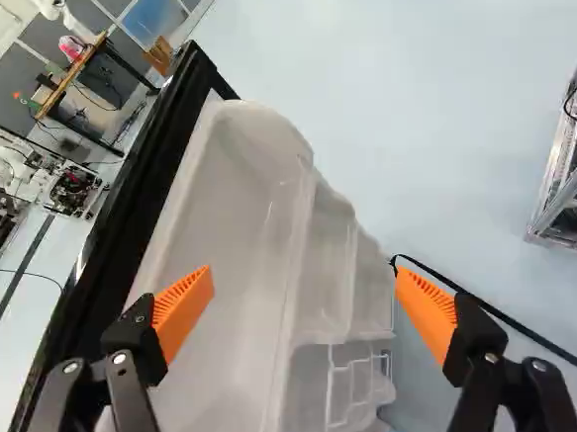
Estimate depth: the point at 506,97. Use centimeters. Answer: 86.3 cm.
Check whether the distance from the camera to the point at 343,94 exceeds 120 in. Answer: No.
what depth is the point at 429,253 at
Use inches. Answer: 30.1 in.
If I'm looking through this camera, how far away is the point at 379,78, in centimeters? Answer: 126.1 cm.
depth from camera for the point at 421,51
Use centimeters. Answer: 118.5 cm.
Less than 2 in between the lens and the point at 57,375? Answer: No.
